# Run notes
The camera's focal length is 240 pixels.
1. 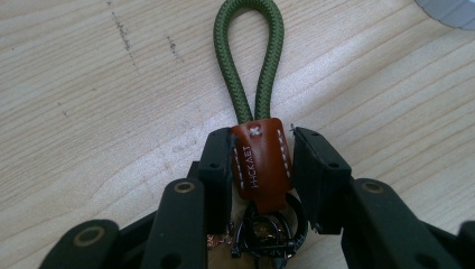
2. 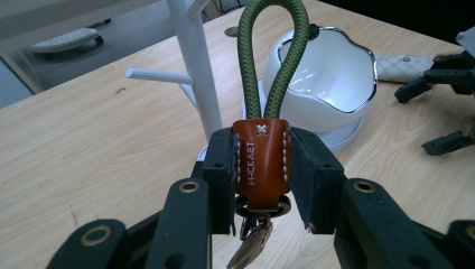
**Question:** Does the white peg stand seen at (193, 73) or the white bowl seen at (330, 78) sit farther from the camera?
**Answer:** the white bowl

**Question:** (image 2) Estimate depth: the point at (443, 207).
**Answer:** about 0.253 metres

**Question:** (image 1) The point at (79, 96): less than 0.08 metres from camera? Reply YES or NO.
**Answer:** NO

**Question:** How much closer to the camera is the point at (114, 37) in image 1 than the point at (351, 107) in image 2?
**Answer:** 0.157 metres

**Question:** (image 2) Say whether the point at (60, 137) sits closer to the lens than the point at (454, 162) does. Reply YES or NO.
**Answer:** NO

